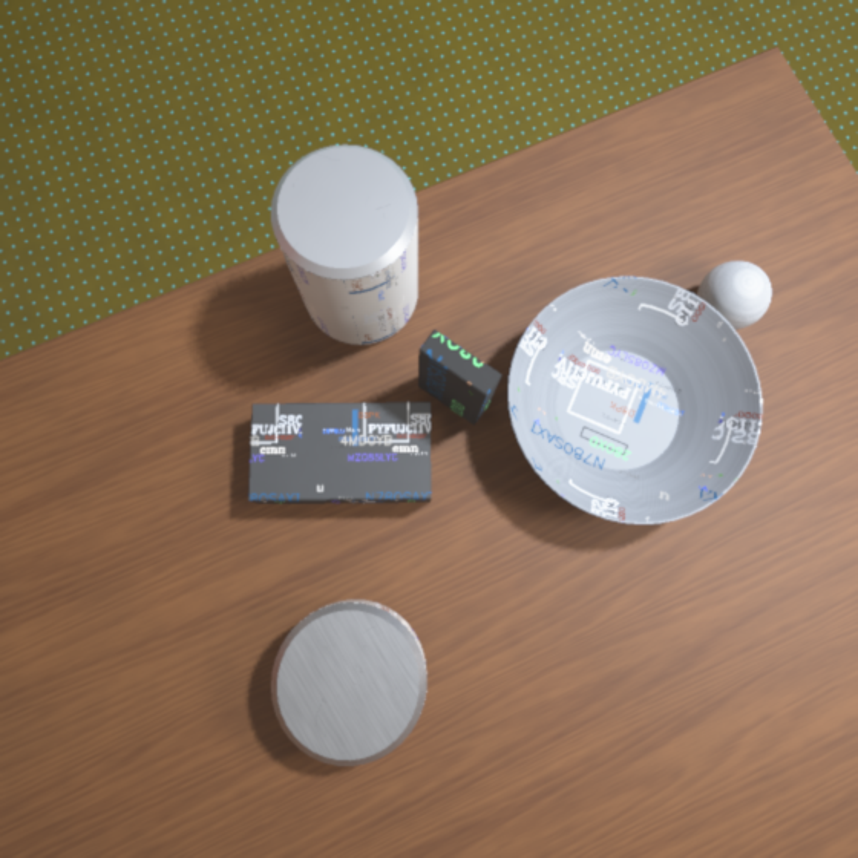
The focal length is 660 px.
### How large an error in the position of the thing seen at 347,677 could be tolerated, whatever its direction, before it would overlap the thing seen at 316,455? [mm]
58 mm.

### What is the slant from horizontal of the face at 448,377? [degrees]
89 deg.

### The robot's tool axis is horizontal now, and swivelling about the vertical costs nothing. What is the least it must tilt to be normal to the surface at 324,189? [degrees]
90 deg.

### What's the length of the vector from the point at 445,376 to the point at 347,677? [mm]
172 mm.

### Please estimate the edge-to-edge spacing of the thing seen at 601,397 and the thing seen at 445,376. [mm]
8 mm.

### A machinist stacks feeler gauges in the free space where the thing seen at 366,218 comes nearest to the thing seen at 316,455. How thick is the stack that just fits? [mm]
44 mm.

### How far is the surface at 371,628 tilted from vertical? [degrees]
90 deg.

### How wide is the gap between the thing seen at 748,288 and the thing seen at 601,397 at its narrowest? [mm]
12 mm.

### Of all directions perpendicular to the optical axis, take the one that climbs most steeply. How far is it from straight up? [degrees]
79 deg.

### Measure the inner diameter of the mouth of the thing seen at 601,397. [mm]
146 mm.

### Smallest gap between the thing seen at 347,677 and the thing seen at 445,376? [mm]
124 mm.

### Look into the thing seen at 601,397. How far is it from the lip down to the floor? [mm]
35 mm.

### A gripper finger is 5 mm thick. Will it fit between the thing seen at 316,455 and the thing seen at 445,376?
Yes.

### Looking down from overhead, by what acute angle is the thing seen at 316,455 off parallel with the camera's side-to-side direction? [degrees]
1 deg.

